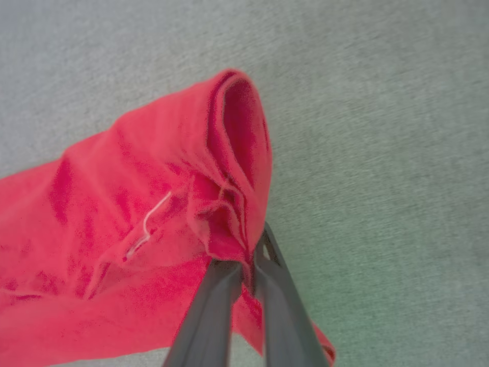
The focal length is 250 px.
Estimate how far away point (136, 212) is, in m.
0.139
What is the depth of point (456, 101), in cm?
11.8
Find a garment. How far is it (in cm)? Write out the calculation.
Position in the image: (68, 253)
Opposite edges: (64, 151), (158, 347)
Size in pixels = √((158 - 64)² + (347 - 151)²) = 217 px
Real size ≈ 13.6 cm
Depth = focal length · real size / size in pixels = 250 · 13.6 / 217 = 15.7 cm
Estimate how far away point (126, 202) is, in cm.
14.1
